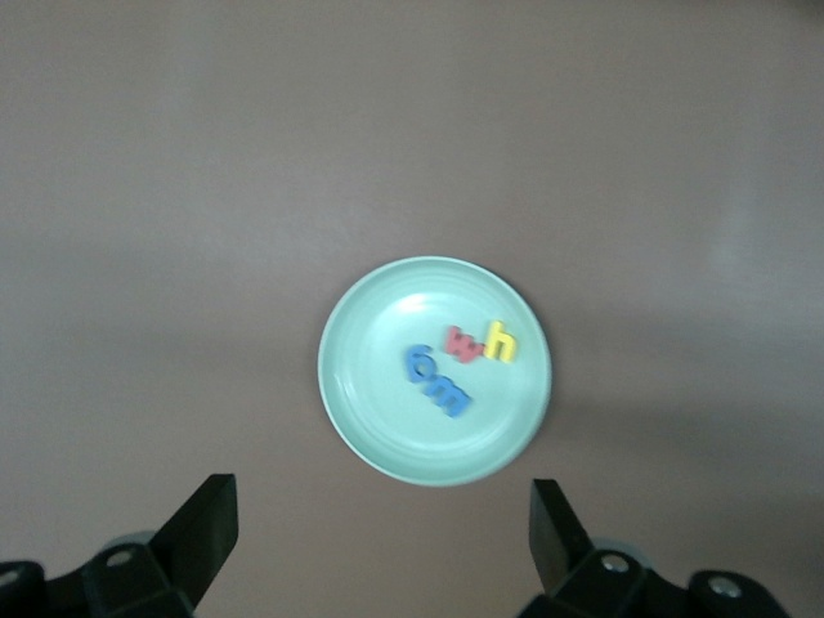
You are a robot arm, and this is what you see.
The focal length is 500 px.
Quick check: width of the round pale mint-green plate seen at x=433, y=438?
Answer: approx. 7.9 in
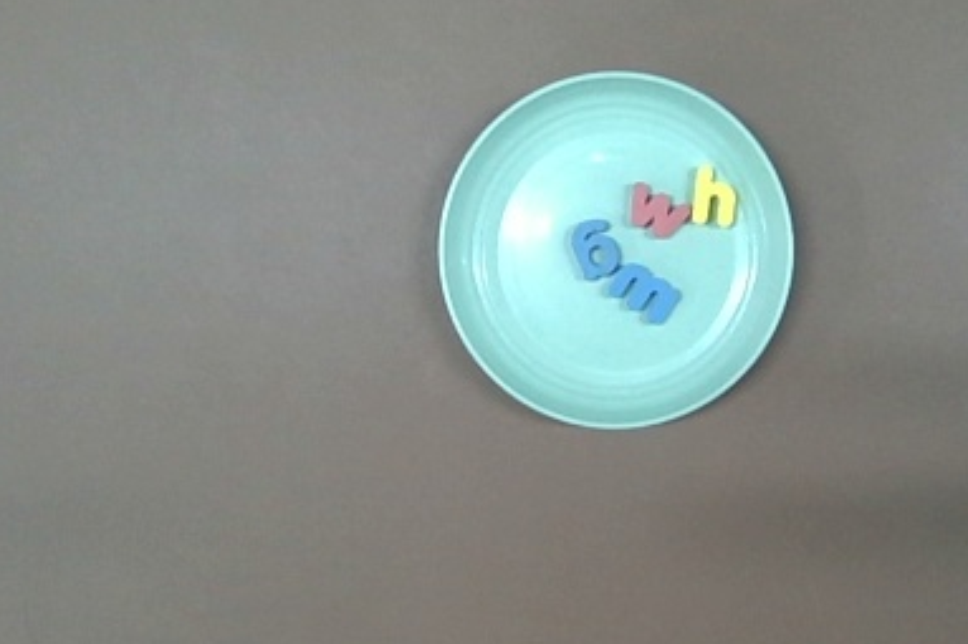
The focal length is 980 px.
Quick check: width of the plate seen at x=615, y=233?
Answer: approx. 7.8 in
